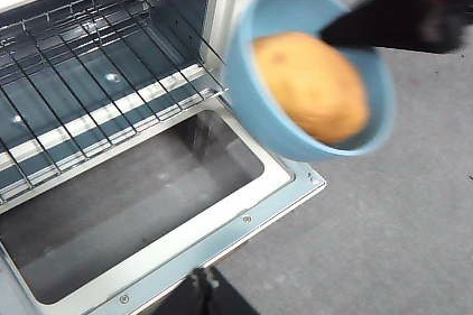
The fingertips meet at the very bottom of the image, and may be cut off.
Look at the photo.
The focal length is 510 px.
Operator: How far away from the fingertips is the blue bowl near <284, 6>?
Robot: About 0.299 metres.
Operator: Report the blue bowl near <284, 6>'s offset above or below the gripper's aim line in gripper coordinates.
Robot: 0.060 metres up.
